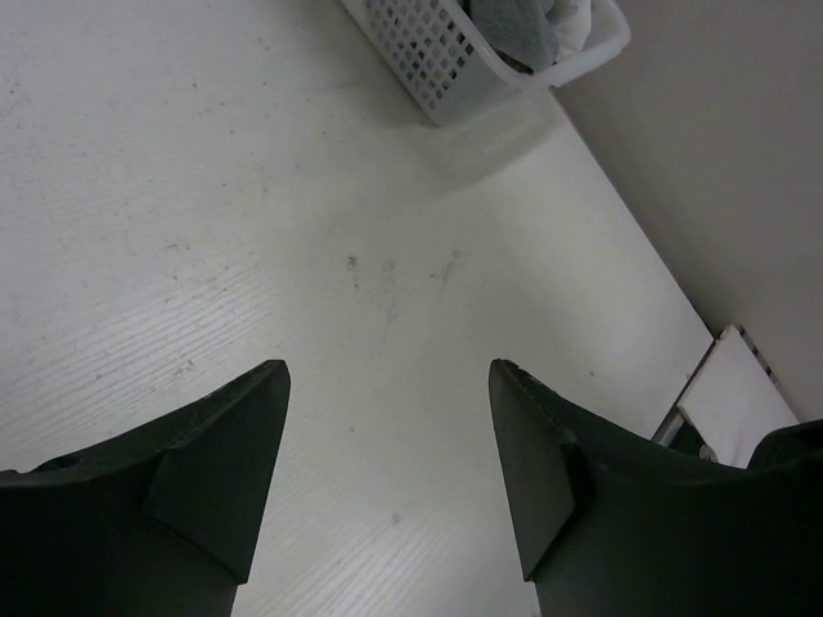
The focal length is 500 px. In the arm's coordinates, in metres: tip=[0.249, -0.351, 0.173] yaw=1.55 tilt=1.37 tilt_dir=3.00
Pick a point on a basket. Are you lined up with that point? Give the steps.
Basket: pixel (427, 39)
Going straight down, the gripper lands at: (243, 457)
Offset right in the picture ≈ 0.078 m
Offset up in the picture ≈ 0.310 m
Picture right, in the arm's axes = (cos(yaw), sin(yaw)) = (cos(1.55), sin(1.55)) = (0.021, 1.000)
Picture up, in the arm's axes = (-sin(yaw), cos(yaw)) = (-1.000, 0.021)
Move = offset right * picture right + offset up * picture up = 0.078 * (0.021, 1.000) + 0.310 * (-1.000, 0.021) = (-0.308, 0.085) m
Goal = tip + move = (0.249, -0.351) + (-0.308, 0.085) = (-0.059, -0.266) m
Distance to move = sqrt((-0.308)^2 + 0.085^2) = 0.320 m
Lined up (within 0.02 m)? 0.320 >= 0.02, so no
